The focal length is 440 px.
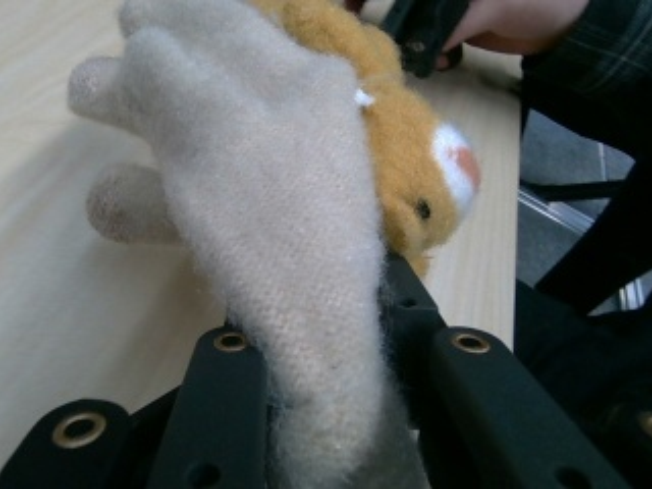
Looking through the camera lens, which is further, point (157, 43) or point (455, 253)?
point (455, 253)

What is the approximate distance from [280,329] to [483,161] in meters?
0.264

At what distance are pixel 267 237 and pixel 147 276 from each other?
11.0 cm

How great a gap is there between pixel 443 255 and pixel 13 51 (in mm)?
243

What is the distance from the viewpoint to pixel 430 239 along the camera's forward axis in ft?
0.370

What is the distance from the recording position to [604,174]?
181.0 centimetres

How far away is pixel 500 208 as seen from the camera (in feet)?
0.937

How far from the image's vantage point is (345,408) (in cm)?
7.7

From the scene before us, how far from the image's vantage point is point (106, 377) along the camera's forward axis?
14.8cm

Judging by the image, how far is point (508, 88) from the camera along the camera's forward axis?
37.5 centimetres

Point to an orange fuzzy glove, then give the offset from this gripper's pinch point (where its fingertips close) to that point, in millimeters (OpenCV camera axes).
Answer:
(404,131), offset (19, -33, -7)

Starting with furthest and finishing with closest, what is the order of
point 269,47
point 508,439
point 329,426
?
point 269,47 → point 329,426 → point 508,439

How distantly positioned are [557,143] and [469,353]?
1.981m

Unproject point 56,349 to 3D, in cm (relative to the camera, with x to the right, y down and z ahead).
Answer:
(-9.5, 3.7, 14.6)

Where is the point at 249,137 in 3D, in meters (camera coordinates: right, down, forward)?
(-0.016, -0.022, 0.089)

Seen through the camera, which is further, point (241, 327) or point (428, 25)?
point (428, 25)

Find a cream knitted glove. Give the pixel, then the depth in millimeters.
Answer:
(272, 204), 85 millimeters

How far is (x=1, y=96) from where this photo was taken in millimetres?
187

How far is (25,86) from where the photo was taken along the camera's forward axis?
19.5cm
